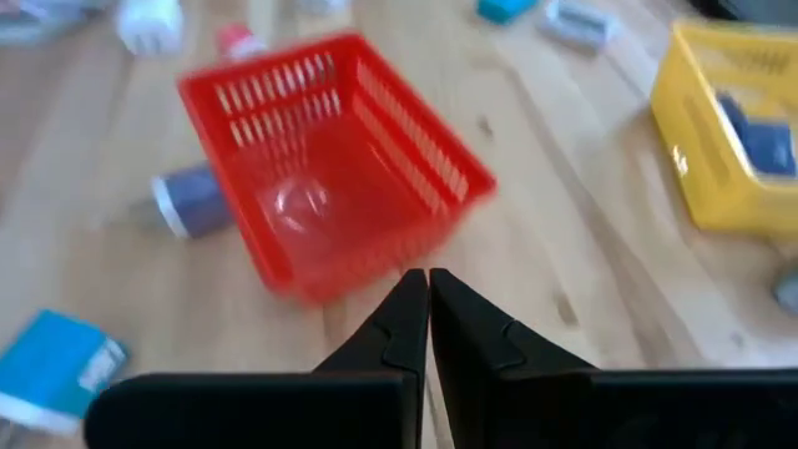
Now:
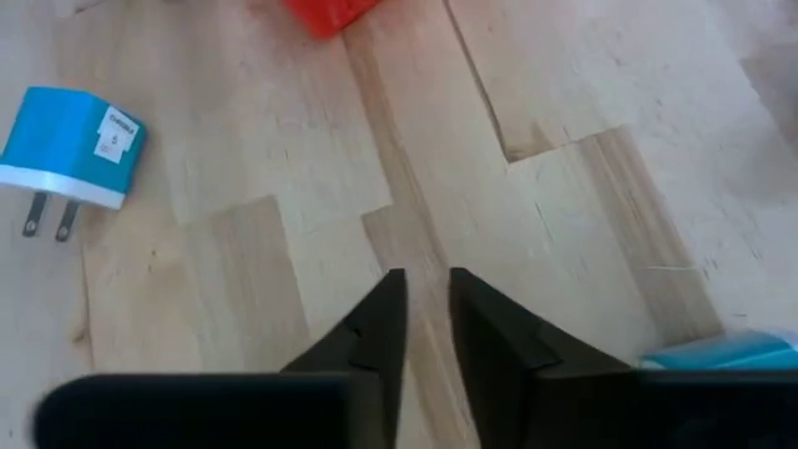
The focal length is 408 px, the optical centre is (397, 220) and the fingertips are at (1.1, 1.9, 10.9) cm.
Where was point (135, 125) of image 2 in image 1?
[122, 355]
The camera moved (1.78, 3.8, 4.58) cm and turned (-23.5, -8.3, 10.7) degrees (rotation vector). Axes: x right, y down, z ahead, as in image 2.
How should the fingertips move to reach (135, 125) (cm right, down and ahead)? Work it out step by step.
Same point in image 1: (122, 355)
Lens distortion: small
Corrected for the turn = (122, 355) rotated by (23.5, 8.3, -10.7) degrees = (226, 217)
Parallax in y = 217 − 125 = 92 px
Pixels from centre = 217 − 220 = -3 px
Depth = (focal length × move down − pixels from centre × move ahead) ÷ parallax = (408 × 3.8 − (-3) × 4.58) ÷ 92 = (1550.4 − (-13.74)) ÷ 92 = 1564.14 ÷ 92 = 17.0 cm
Right of the camera = (x − centre x) × depth ÷ focal length = (135 − 397) × 17.0 ÷ 408 = -10.9 cm
Down from the camera = (y − centre y) × depth ÷ focal length = (125 − 220) × 17.0 ÷ 408 = -4.0 cm
From the fingertips = (right, down, depth) − fingertips = (-10.9, -4.0, 17.0) − (1.1, 1.9, 10.9) = (-12.0, -5.9, 6.1) cm
Is that point where the fingertips would close? no
